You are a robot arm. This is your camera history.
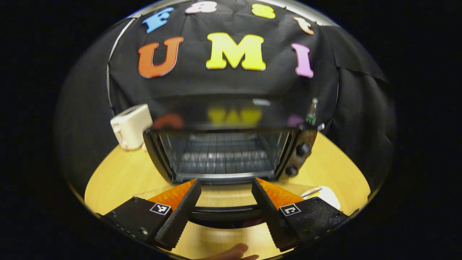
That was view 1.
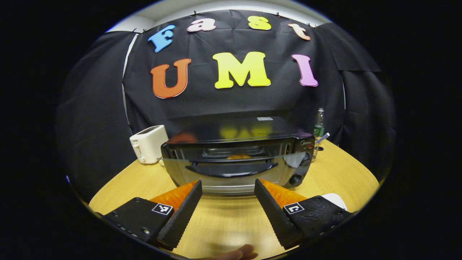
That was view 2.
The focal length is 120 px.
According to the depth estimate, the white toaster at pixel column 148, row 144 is 15.9 in from the camera.
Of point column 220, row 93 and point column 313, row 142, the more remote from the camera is point column 220, row 93.
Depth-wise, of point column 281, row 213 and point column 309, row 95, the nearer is point column 281, row 213.
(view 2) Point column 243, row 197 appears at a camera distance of 9.7 in.
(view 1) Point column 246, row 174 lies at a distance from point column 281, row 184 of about 4.1 in.
